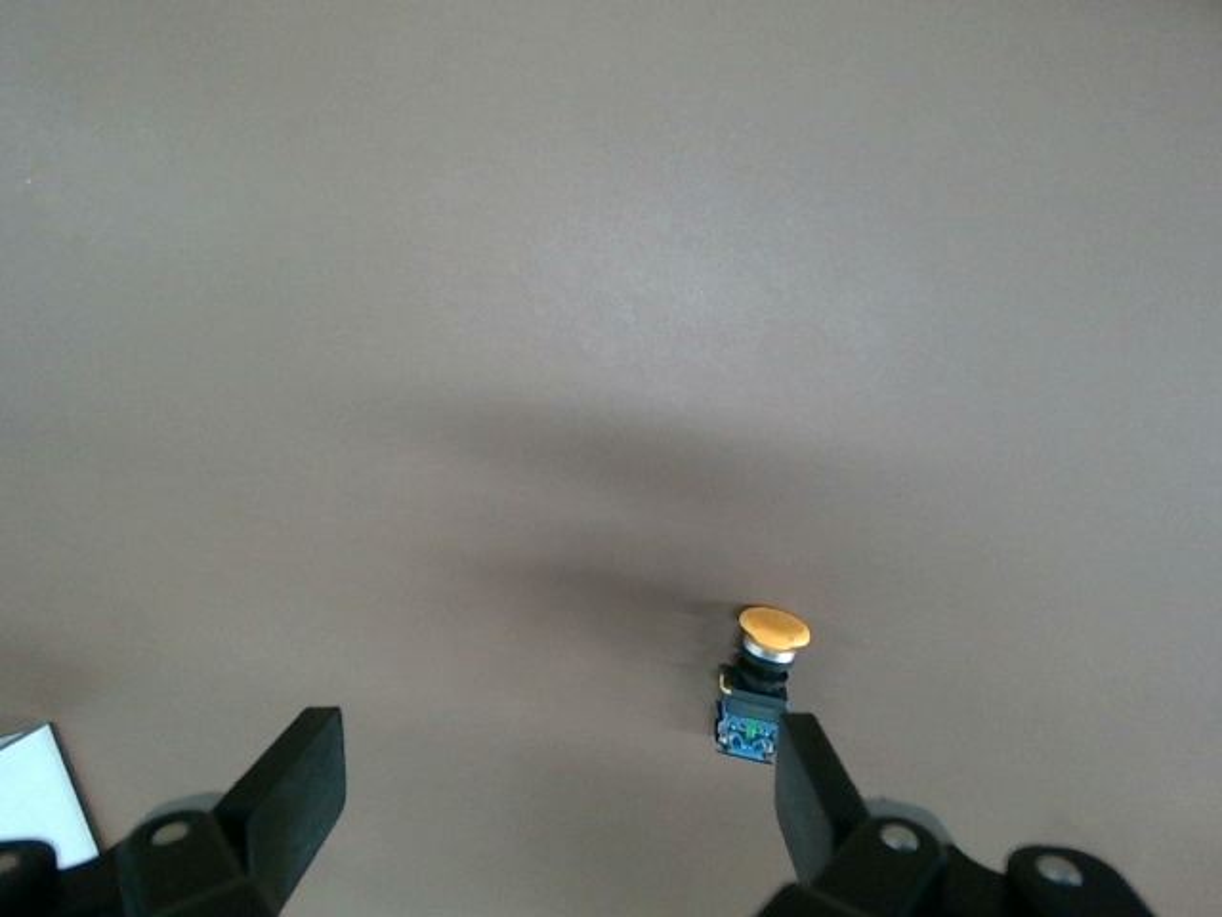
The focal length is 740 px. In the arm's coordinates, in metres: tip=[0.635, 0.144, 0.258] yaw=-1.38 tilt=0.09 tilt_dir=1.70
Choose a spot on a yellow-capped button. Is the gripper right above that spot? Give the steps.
Yellow-capped button: pixel (774, 629)
Going straight down, the gripper lands at: (632, 516)
Gap right in the picture ≈ 0.078 m
Gap up in the picture ≈ -0.058 m
Picture right, in the arm's axes = (cos(yaw), sin(yaw)) = (cos(-1.38), sin(-1.38)) = (0.190, -0.982)
Picture up, in the arm's axes = (-sin(yaw), cos(yaw)) = (0.982, 0.190)
Move = gap right * picture right + gap up * picture up = 0.078 * (0.190, -0.982) + (-0.058) * (0.982, 0.190) = (-0.042, -0.088) m
Goal = tip + move = (0.635, 0.144) + (-0.042, -0.088) = (0.593, 0.056) m
Length of the move = sqrt((-0.042)^2 + (-0.088)^2) = 0.098 m
Lined up (within 0.02 m)? 0.098 >= 0.02, so no
